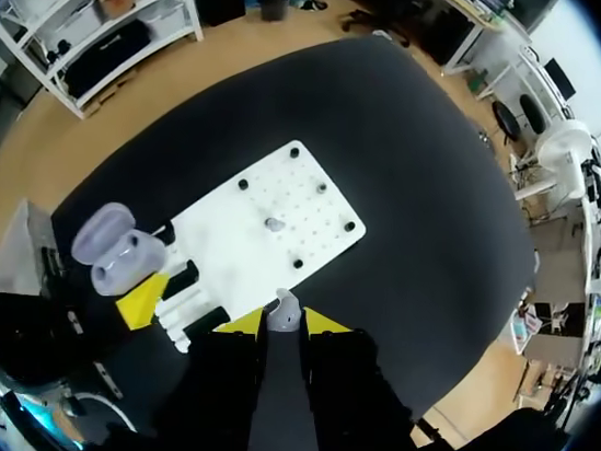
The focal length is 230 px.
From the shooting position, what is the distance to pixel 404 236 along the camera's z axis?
0.305 metres

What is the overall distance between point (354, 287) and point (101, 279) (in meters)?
0.271

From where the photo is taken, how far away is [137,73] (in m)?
1.154

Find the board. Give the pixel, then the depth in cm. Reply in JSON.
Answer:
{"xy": [315, 207], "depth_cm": 29.5}

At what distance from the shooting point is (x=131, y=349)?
0.238 m

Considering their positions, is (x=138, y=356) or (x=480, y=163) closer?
(x=138, y=356)

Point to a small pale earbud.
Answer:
(284, 304)

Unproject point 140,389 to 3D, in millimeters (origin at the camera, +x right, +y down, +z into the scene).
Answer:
(-243, 254, 225)

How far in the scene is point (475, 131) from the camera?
36.6cm

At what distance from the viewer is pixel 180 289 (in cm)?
24.3

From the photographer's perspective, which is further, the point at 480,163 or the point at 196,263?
the point at 480,163

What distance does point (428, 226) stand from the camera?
0.312m

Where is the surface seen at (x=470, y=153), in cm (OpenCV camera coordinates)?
(33.6, -14.1, 35.1)

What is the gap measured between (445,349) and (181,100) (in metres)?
1.609

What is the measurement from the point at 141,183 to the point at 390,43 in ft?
1.965

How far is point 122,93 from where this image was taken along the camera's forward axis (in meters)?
1.113

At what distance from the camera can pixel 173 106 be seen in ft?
3.676

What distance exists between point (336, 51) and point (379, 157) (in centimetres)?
25.2
